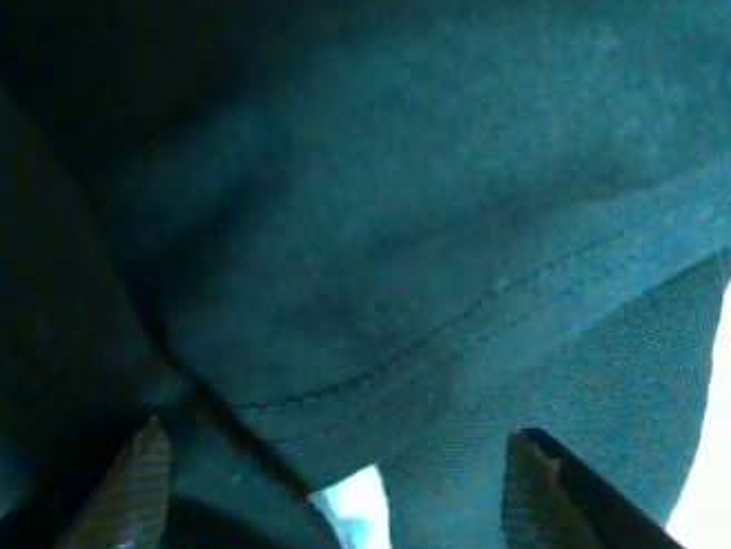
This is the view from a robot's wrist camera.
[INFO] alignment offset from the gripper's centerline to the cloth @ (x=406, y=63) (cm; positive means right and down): 0.9, -4.6
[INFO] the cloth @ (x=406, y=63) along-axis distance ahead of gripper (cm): 2.3
